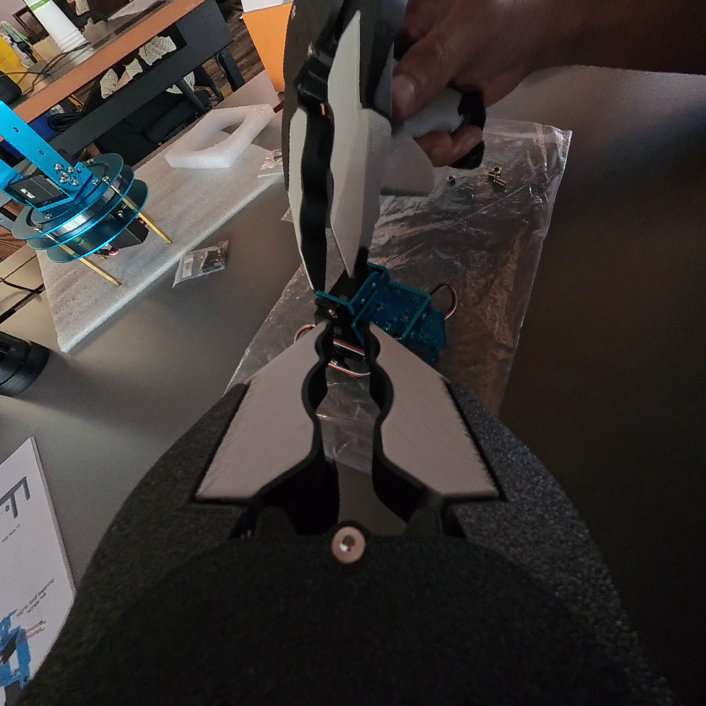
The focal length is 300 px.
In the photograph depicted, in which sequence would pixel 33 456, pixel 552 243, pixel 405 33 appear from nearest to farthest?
pixel 405 33 < pixel 552 243 < pixel 33 456

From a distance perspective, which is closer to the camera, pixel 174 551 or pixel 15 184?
pixel 174 551

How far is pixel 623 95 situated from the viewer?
0.237 m

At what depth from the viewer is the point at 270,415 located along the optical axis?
3.26 inches

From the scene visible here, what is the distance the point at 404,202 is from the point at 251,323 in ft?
0.542

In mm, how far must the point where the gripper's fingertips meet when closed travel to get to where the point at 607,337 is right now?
137

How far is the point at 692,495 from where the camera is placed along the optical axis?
0.122m

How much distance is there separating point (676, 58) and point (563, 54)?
0.067m

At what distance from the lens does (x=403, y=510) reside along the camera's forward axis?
0.074m

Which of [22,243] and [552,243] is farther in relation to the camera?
[22,243]

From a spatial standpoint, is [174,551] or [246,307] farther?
[246,307]

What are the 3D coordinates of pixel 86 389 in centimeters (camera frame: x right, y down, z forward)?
(-23.6, 3.2, 26.3)

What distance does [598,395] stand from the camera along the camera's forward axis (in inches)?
5.82

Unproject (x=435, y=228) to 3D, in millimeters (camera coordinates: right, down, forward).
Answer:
(64, -97, 230)

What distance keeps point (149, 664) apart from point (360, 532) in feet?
0.111

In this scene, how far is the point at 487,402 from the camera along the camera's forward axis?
0.161 meters

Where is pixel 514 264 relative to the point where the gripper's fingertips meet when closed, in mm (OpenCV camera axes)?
(107, -43, 42)

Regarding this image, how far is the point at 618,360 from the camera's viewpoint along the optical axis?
0.152 m

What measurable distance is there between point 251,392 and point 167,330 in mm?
225

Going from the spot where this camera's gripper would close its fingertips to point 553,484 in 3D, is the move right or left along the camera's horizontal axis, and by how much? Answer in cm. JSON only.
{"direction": "right", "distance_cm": 4.4}

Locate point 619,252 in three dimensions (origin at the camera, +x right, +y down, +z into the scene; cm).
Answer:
(16.1, -6.0, 17.8)

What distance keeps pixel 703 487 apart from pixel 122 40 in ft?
4.394

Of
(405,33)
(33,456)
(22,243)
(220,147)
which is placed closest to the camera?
(405,33)

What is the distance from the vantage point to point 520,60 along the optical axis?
0.166 meters

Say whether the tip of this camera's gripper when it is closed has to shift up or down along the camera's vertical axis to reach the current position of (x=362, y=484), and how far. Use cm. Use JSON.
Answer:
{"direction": "down", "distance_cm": 8.6}

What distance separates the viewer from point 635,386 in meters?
0.145

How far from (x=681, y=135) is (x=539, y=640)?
0.320 metres
